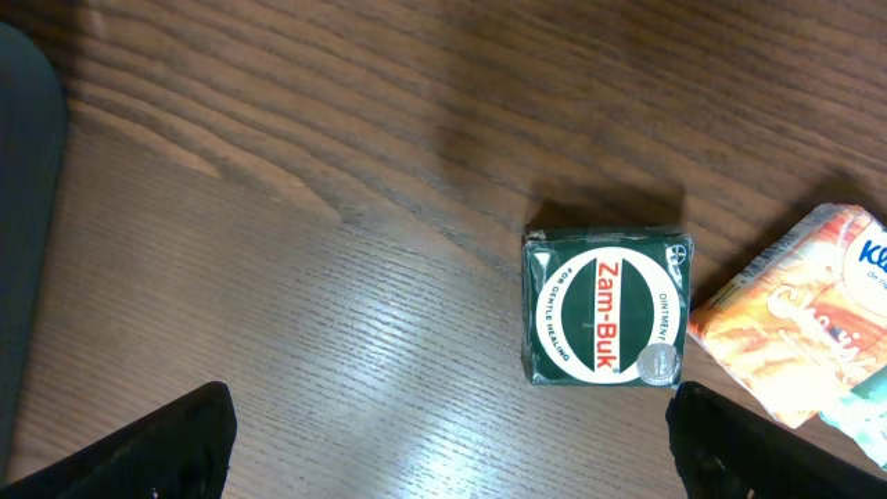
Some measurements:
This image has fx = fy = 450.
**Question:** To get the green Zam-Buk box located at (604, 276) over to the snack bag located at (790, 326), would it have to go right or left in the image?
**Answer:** right

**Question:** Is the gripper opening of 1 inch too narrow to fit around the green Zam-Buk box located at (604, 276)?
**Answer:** Yes

